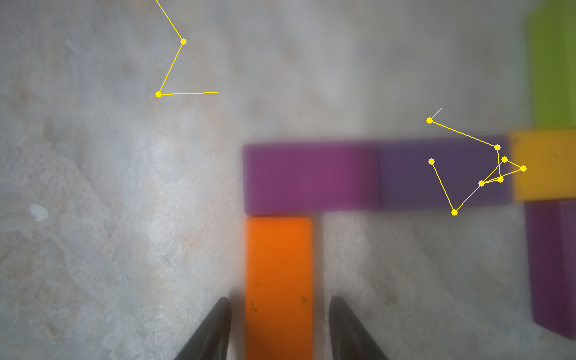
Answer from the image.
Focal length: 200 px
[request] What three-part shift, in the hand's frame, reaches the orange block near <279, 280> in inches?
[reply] Left 0.0 inches; up 0.7 inches; back 0.1 inches.
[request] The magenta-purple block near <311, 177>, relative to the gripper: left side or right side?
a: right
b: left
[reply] a
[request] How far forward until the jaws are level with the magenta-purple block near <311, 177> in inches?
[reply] 0.9 inches.
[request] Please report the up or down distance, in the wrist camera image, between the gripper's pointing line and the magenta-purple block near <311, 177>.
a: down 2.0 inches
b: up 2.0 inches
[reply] b
